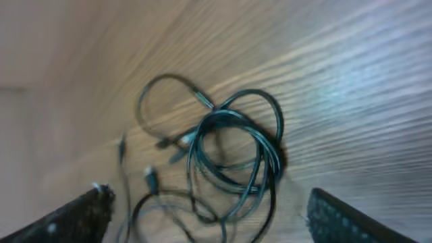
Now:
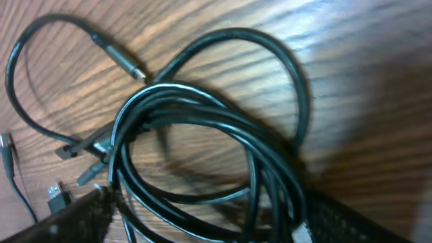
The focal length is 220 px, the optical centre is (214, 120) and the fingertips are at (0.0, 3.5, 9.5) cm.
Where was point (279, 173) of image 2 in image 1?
[269, 149]
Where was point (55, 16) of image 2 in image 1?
[168, 75]
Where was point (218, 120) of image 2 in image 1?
[244, 125]
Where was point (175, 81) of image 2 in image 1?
[228, 109]
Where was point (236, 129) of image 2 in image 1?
[251, 129]
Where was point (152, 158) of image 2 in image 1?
[211, 149]
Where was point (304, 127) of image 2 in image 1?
[281, 132]
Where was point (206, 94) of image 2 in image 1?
[241, 116]
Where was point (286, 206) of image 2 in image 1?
[272, 166]
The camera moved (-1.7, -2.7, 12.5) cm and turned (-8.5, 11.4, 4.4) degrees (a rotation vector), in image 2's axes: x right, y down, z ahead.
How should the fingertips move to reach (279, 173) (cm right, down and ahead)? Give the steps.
Match in image 1: (269, 149)
Lens distortion: small
Corrected for the turn = (269, 149) rotated by (8.5, -11.4, -4.4) degrees = (225, 113)
Shift in y = 113 - 173 = -60 px
Pixels from centre = 113 - 120 = -7 px
Depth = (focal length · move down - pixels from centre · move ahead) / shift = (220 · (-2.7) - (-7) · 12.5) / (-60) = (-594 - (-87.5)) / (-60) = -506.5 / (-60) = 8.4 cm
Right of the camera = (x - centre x) · depth / focal length = (279 - 214) · 8.4 / 220 = 2.5 cm
Down from the camera = (y - centre y) · depth / focal length = (173 - 120) · 8.4 / 220 = 2.0 cm
From the fingertips = (right, down, depth) - fingertips = (2.5, 2.0, 8.4) - (0.0, 3.5, 9.5) = (2.5, -1.5, -1.1) cm
Is that point where the fingertips would close? maybe
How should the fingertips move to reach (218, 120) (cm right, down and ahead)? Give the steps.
Match in image 1: (244, 125)
Lens distortion: small
Corrected for the turn = (244, 125) rotated by (8.5, -11.4, -4.4) degrees = (199, 92)
Shift in y = 92 - 120 = -28 px
Pixels from centre = 92 - 120 = -28 px
Depth = (focal length · move down - pixels from centre · move ahead) / shift = (220 · (-2.7) - (-28) · 12.5) / (-28) = (-594 - (-350)) / (-28) = -244 / (-28) = 8.7 cm
Right of the camera = (x - centre x) · depth / focal length = (218 - 214) · 8.7 / 220 = 0.2 cm
Down from the camera = (y - centre y) · depth / focal length = (120 - 120) · 8.7 / 220 = 0.0 cm
From the fingertips = (right, down, depth) - fingertips = (0.2, 0.0, 8.7) - (0.0, 3.5, 9.5) = (0.2, -3.5, -0.8) cm
Is that point where the fingertips would close? no
